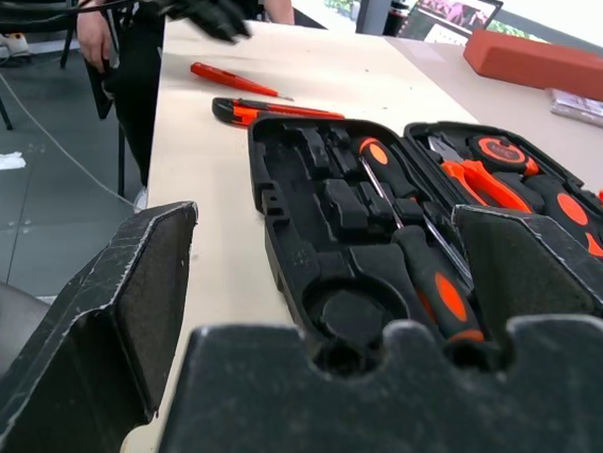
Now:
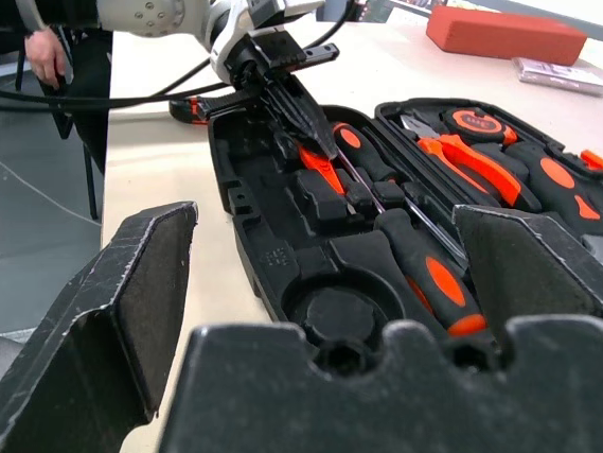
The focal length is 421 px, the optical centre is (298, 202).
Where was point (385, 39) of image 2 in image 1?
[421, 57]
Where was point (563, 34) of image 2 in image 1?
[599, 69]
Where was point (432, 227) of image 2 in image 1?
[446, 247]
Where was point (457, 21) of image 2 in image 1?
[494, 47]
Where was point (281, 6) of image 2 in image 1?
moved
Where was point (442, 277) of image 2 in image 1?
[448, 293]
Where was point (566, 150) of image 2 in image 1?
[585, 187]
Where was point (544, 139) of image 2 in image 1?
[564, 174]
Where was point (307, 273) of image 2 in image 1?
[327, 275]
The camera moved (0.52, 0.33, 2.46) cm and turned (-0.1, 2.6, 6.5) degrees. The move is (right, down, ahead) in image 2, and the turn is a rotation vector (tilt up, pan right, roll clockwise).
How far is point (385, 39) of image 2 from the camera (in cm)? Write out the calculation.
In image 1: (421, 57)
Lens distortion: small
Corrected for the turn = (421, 57) rotated by (0.1, -2.6, -6.5) degrees = (384, 46)
Disparity in y = 46 - 39 = 7 px, too small to triangulate
Estimated depth ≈ 70.5 cm
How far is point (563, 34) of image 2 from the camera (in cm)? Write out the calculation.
In image 1: (599, 69)
Lens distortion: small
Corrected for the turn = (599, 69) rotated by (0.1, -2.6, -6.5) degrees = (555, 41)
Disparity in x = 555 - 563 = -8 px, too small to triangulate
Estimated depth ≈ 66.3 cm
